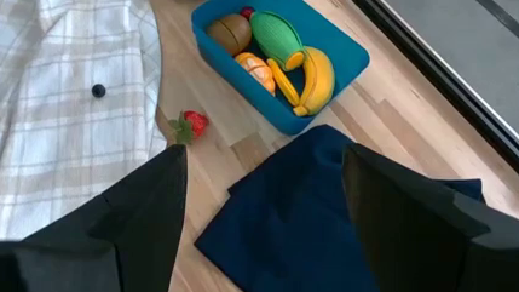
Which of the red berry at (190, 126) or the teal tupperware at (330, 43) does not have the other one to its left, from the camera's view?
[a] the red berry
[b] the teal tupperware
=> a
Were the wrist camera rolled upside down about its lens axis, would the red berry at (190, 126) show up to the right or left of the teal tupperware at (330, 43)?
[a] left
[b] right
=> b
